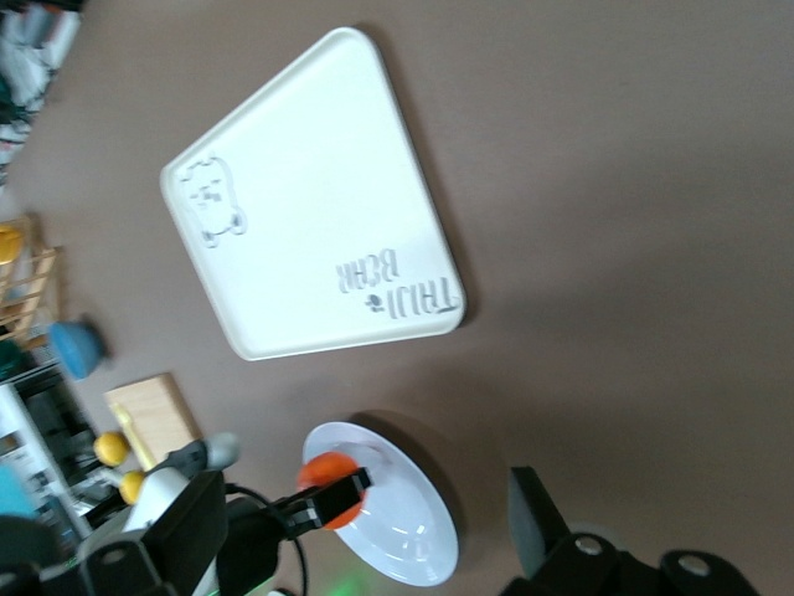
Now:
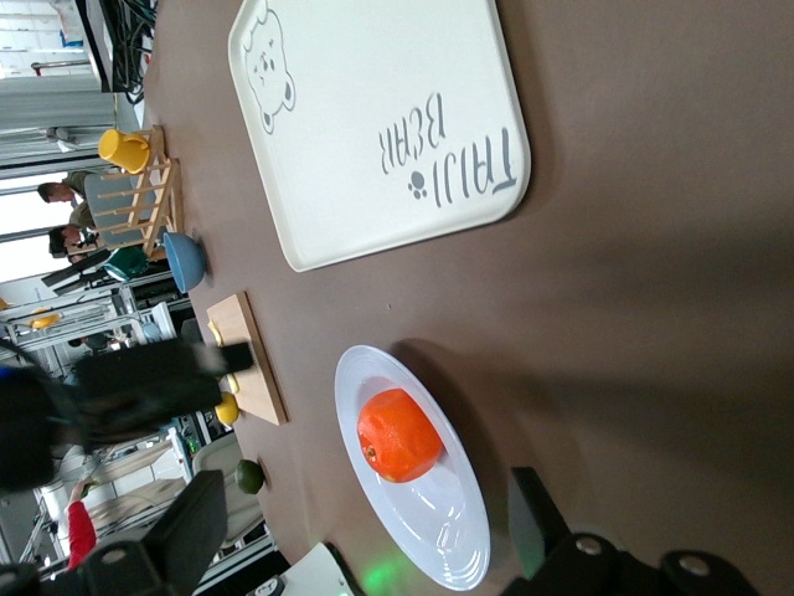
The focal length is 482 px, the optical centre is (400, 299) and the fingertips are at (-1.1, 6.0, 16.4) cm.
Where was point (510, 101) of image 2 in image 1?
[449, 263]
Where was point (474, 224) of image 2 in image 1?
[425, 335]
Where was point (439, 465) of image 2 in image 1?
[404, 495]
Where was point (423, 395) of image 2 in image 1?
[387, 446]
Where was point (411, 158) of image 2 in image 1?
[368, 285]
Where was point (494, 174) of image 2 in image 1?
[438, 303]
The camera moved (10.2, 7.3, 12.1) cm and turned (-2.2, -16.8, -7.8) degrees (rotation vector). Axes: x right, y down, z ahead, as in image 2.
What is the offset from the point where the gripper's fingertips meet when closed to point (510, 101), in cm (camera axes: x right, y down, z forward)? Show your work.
Same point in image 1: (449, 263)
Lens distortion: small
Corrected for the turn = (449, 263) rotated by (2.2, 16.8, 7.8) degrees = (607, 258)
Disparity in y = 258 - 101 = 157 px
Pixels from centre = 258 - 299 = -41 px
Depth = (focal length × move down - pixels from centre × move ahead) / disparity = (482 × 7.3 - (-41) × 12.1) / 157 = (3518.6 - (-496.1)) / 157 = 4014.7 / 157 = 25.6 cm
Right of the camera = (x - centre x) × depth / focal length = (510 - 400) × 25.6 / 482 = 5.8 cm
Down from the camera = (y - centre y) × depth / focal length = (101 - 299) × 25.6 / 482 = -10.5 cm
Offset = (right, down, depth) - fingertips = (5.8, -10.5, 25.6) - (-1.1, 6.0, 16.4) = (6.9, -16.5, 9.2) cm
Between the fingers? no
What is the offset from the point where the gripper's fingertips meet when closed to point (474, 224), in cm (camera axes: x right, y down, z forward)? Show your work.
Same point in image 1: (425, 335)
Lens distortion: small
Corrected for the turn = (425, 335) rotated by (2.2, 16.8, 7.8) degrees = (568, 331)
Disparity in y = 331 - 224 = 107 px
Pixels from centre = 331 - 299 = 32 px
Depth = (focal length × move down - pixels from centre × move ahead) / disparity = (482 × 7.3 - 32 × 12.1) / 107 = (3518.6 - 387.2) / 107 = 3131.4 / 107 = 29.3 cm
Right of the camera = (x - centre x) × depth / focal length = (474 - 400) × 29.3 / 482 = 4.5 cm
Down from the camera = (y - centre y) × depth / focal length = (224 - 299) × 29.3 / 482 = -4.6 cm
Offset = (right, down, depth) - fingertips = (4.5, -4.6, 29.3) - (-1.1, 6.0, 16.4) = (5.6, -10.6, 12.9) cm
Between the fingers? no
